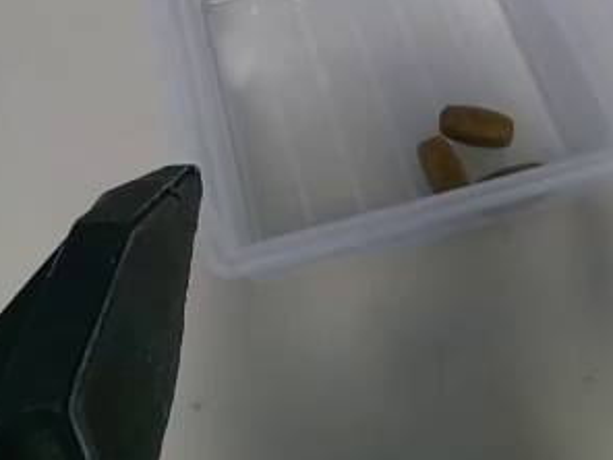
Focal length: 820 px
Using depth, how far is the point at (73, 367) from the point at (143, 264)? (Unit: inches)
0.9
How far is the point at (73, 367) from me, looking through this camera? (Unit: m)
0.082
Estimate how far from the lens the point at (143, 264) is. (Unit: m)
0.102
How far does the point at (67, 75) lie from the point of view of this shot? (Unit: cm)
24.1
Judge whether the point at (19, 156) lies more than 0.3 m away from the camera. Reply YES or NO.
NO
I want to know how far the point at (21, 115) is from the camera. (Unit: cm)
23.7
